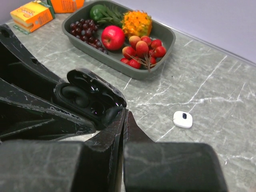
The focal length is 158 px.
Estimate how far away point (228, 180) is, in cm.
38.7
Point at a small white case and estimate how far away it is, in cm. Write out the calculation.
Location: (183, 119)
Endpoints: (172, 117), (192, 121)
Span in the image = sqrt((192 - 172)^2 + (121 - 117)^2) = 20 px
True span ≈ 5.5 cm
Depth = focal length * true span / span in the image = 158 * 5.5 / 20 = 43.5 cm
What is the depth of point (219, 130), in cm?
45.5
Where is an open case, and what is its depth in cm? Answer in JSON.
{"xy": [90, 100], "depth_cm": 15.0}
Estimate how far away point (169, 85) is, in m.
0.515
